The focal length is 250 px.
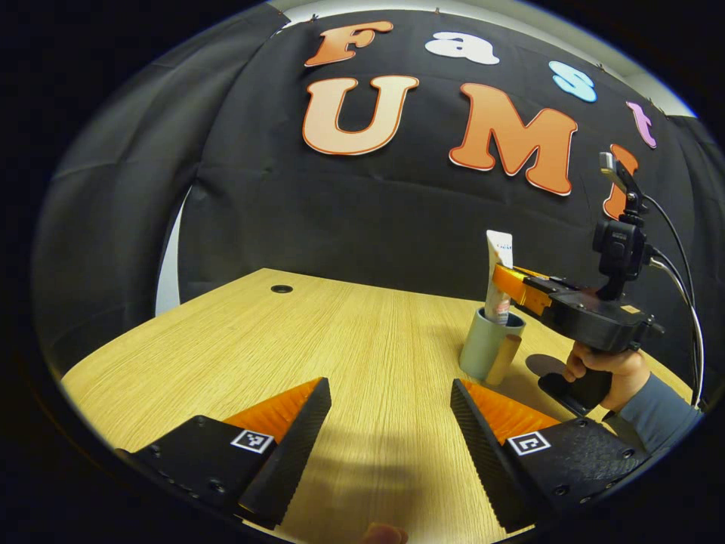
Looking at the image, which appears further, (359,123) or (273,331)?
(359,123)

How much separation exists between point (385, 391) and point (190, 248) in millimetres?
784

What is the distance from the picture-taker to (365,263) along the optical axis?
66.8cm

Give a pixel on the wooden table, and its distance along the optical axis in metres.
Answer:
(362, 340), 0.395 metres

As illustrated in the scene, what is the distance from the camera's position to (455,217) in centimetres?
58.6

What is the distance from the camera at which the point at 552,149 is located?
1.457 ft

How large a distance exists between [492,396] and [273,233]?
0.69 m

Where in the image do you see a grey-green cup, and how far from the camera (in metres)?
(482,341), 0.289 metres

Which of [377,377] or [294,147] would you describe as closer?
[377,377]

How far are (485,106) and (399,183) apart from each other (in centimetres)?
36.8

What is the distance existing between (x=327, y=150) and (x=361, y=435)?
68.1cm

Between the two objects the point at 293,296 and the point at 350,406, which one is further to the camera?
the point at 293,296

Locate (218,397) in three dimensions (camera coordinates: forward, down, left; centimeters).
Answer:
(21.0, 16.1, 17.5)

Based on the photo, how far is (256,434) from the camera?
0.07 metres

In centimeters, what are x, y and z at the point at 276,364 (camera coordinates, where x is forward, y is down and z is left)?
(29.8, 14.3, 12.4)

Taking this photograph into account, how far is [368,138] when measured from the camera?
0.55 meters

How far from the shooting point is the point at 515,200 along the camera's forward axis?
0.54 meters

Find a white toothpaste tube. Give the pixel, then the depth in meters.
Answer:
(501,255), 0.255 meters

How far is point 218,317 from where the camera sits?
391 mm

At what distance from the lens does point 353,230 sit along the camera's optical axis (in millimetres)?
640
